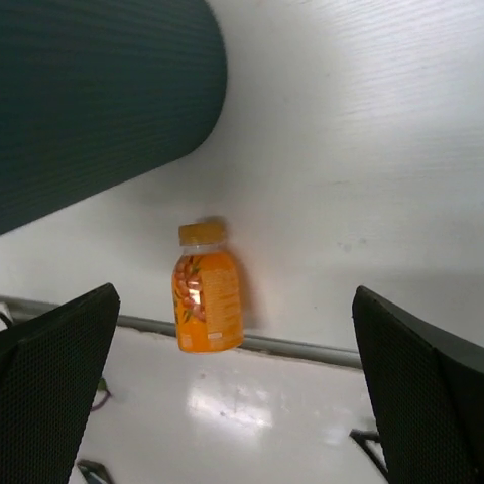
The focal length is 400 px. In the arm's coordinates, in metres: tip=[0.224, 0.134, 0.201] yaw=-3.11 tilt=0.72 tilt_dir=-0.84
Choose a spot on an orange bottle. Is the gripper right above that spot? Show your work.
Orange bottle: at (206, 292)
Where the gripper would land: (367, 193)
Gap right in the picture ≈ -0.118 m
Gap up in the picture ≈ -0.091 m
Picture right, in the arm's axes = (cos(yaw), sin(yaw)) = (cos(-3.11), sin(-3.11)) = (-1.000, -0.032)
Picture up, in the arm's axes = (-sin(yaw), cos(yaw)) = (0.032, -1.000)
Move = gap right * picture right + gap up * picture up = -0.118 * (-1.000, -0.032) + (-0.091) * (0.032, -1.000) = (0.115, 0.095) m
Goal = tip + move = (0.224, 0.134) + (0.115, 0.095) = (0.339, 0.229) m
Distance to move = sqrt(0.115^2 + 0.095^2) = 0.149 m
Lined up (within 0.02 m)? 0.149 >= 0.02, so no
